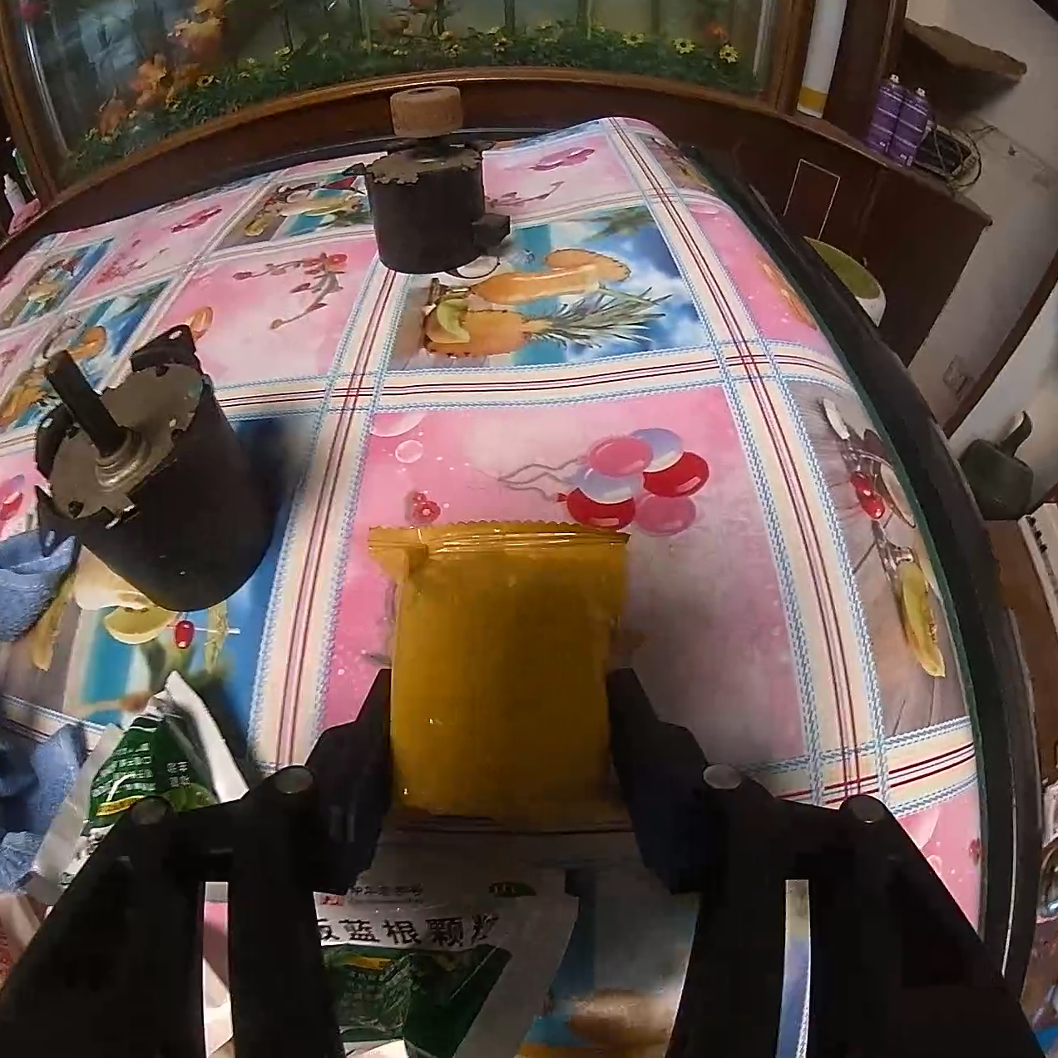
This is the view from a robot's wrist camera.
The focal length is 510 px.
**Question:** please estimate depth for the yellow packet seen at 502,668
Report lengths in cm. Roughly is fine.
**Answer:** Roughly 10cm.

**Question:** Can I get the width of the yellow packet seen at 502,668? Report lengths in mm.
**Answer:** Probably around 44mm.

